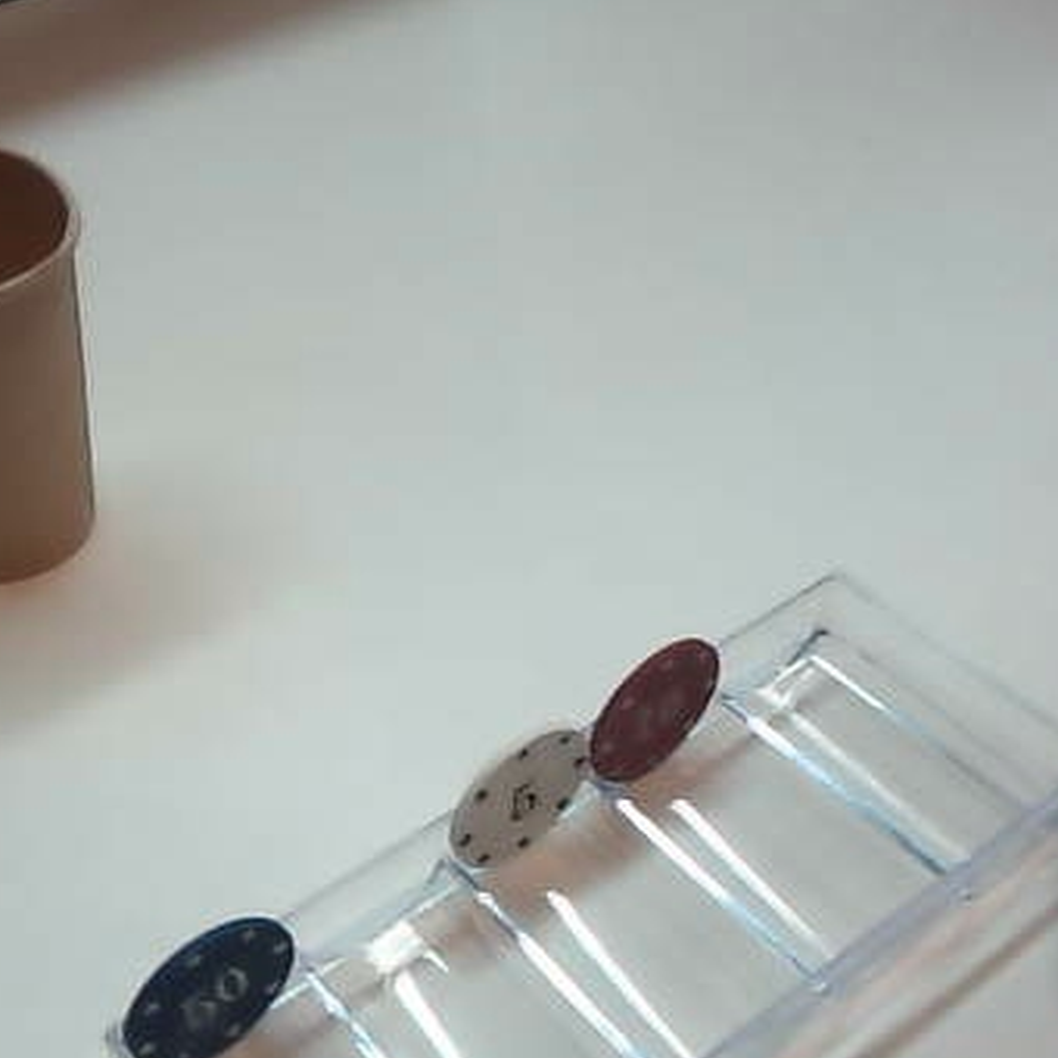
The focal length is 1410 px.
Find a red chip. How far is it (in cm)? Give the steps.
Location: (655, 707)
Endpoints: (601, 775), (706, 644)
Span in the image = √((706 - 601)² + (775 - 644)²) = 168 px
Real span ≈ 3.7 cm
Depth = focal length × real span / span in the image = 1410 × 3.7 / 168 = 31.1 cm
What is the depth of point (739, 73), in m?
0.557
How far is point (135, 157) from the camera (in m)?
0.535
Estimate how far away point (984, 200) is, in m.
0.491
